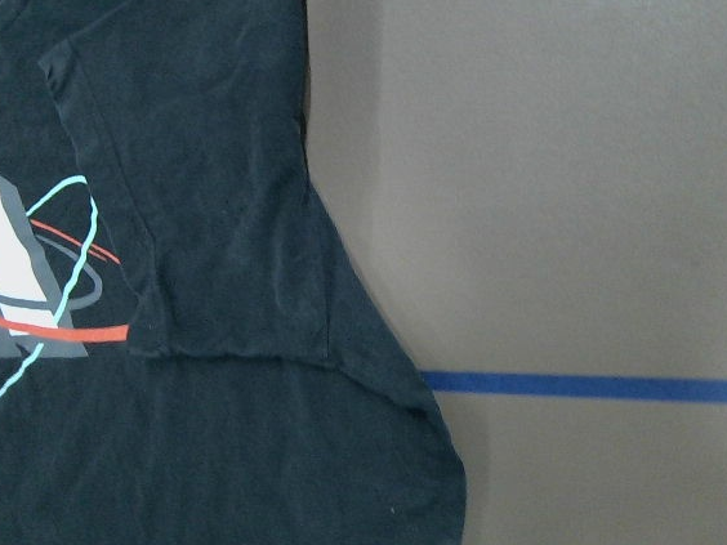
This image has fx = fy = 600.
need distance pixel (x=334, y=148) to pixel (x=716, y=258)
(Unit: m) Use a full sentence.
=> Between pixel (x=334, y=148) and pixel (x=716, y=258), the distance is 0.17 m.
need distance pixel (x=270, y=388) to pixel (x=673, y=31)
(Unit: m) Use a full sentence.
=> Between pixel (x=270, y=388) and pixel (x=673, y=31), the distance is 0.24 m.
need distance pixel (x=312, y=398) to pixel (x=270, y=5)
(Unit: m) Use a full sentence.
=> Between pixel (x=312, y=398) and pixel (x=270, y=5), the distance is 0.19 m.
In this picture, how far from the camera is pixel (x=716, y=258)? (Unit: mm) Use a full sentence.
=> Pixel (x=716, y=258) is at a depth of 238 mm.
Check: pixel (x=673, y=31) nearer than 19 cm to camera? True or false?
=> False
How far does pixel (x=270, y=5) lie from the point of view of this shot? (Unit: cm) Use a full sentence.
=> The z-distance from the camera to pixel (x=270, y=5) is 28 cm.
